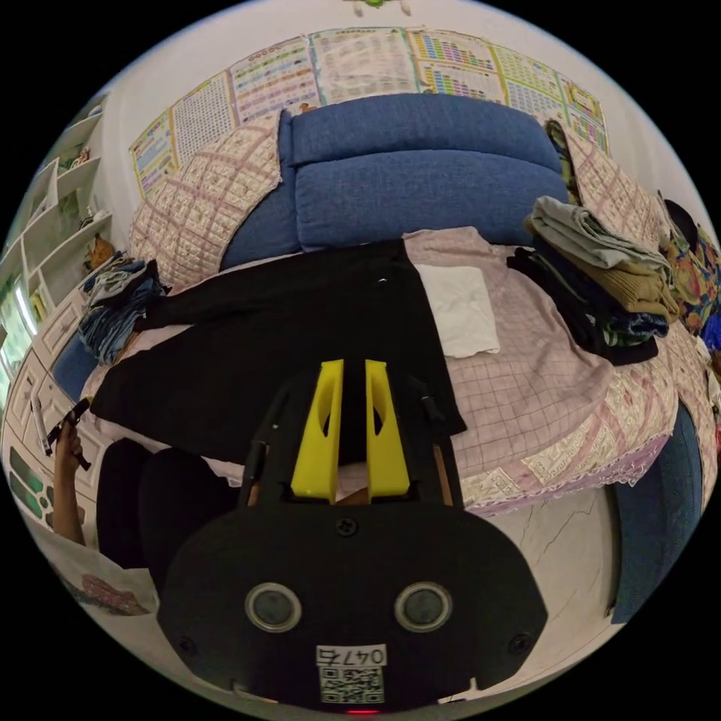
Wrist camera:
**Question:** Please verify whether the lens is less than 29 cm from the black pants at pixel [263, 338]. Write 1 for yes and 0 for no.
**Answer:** 0

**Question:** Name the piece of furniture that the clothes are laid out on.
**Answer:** A sofa

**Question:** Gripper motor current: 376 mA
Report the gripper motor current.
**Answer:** 376 mA

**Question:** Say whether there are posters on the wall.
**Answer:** Yes, there are.

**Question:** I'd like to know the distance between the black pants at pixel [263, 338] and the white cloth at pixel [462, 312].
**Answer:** 47.9 cm

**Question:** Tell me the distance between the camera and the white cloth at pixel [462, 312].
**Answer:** 45.6 cm

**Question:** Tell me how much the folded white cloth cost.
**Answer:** I can't tell the white cloth's price from a photo.

